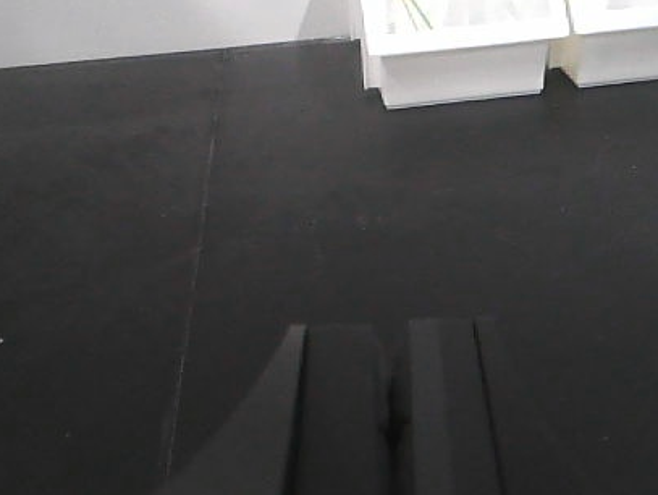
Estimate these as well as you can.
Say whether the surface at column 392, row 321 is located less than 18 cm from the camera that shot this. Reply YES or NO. NO
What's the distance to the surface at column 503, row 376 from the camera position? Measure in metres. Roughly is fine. Around 0.10 m
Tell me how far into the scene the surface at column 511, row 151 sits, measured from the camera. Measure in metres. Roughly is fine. Around 0.55 m
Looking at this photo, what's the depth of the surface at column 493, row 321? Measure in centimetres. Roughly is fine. Around 40 cm
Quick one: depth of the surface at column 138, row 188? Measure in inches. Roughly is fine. Around 22 in
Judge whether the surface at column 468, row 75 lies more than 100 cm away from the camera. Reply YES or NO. NO
